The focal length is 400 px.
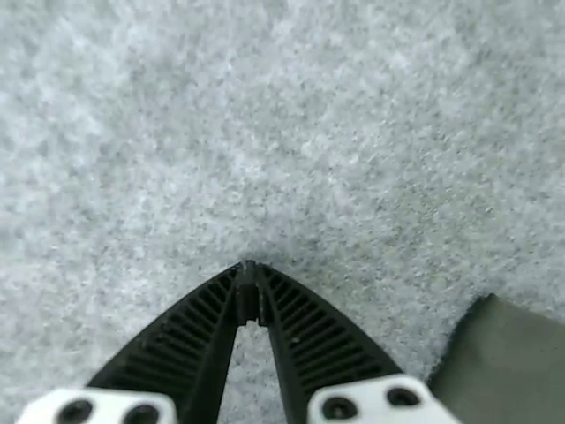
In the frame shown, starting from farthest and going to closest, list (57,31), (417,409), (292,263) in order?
(292,263), (57,31), (417,409)

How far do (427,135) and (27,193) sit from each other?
4.34 inches

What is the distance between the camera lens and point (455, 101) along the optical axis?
0.362 feet

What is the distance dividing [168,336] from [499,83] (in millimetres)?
108

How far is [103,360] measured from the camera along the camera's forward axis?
12.6cm

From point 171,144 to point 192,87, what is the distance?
0.052 ft

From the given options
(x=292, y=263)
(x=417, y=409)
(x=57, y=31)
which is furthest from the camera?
(x=292, y=263)

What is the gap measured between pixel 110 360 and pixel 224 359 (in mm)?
29

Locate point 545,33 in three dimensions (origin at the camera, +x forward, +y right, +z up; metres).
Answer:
(0.107, 0.073, 0.046)

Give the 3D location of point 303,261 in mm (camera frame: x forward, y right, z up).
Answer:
(121, 10, -17)

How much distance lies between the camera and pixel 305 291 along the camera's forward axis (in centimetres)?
10.5

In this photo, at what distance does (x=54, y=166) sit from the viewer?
10.7cm

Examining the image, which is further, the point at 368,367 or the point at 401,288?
the point at 401,288

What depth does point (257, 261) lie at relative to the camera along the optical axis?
0.392 ft

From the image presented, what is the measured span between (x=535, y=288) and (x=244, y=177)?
10.1 cm

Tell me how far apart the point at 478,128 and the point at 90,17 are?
0.106 meters

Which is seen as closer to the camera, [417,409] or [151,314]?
[417,409]

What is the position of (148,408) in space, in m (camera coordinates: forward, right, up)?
(0.071, -0.022, -0.036)

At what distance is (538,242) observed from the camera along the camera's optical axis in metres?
0.126

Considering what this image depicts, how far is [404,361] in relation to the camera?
13.5 cm

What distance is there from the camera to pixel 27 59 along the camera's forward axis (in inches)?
3.90

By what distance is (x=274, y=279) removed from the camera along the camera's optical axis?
111 millimetres
